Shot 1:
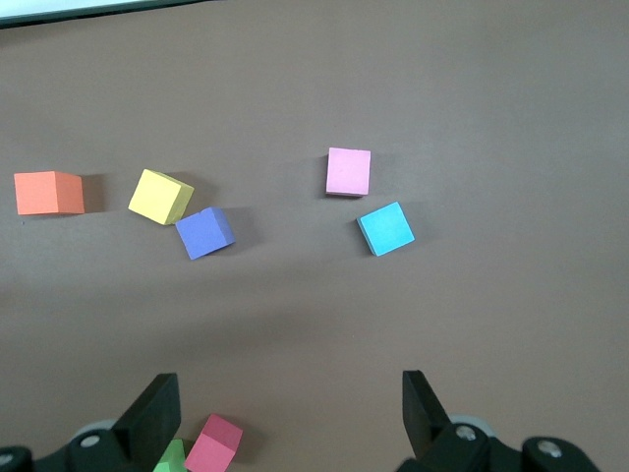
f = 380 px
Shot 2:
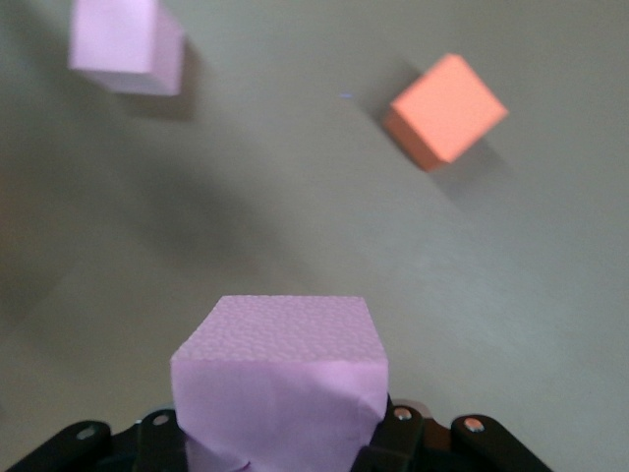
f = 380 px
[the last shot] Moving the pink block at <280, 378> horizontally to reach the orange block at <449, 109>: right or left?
Right
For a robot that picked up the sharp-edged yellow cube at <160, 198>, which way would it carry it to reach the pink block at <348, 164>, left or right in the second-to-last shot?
Right
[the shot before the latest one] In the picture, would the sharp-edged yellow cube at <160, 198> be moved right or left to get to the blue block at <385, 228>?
Right
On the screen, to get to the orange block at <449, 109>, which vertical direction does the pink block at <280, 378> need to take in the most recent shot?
Up
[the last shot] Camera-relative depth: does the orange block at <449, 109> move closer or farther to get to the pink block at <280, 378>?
Closer
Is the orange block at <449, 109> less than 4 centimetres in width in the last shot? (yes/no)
No
